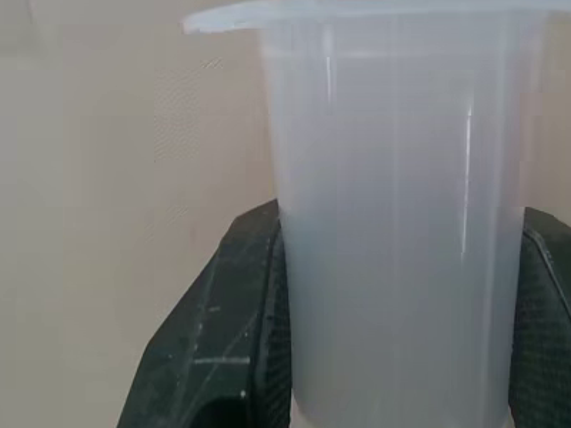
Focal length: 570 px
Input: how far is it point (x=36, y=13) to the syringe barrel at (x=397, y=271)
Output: approximately 8.3 cm
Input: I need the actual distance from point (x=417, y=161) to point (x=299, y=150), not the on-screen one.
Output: approximately 1.6 cm
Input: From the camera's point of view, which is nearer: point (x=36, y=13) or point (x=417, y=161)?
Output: point (x=417, y=161)
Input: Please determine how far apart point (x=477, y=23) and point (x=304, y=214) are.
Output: approximately 3.2 cm
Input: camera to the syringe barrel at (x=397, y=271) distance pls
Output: approximately 7.1 cm
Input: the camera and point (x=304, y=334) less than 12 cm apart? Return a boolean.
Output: true
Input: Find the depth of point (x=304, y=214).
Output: approximately 7.5 cm
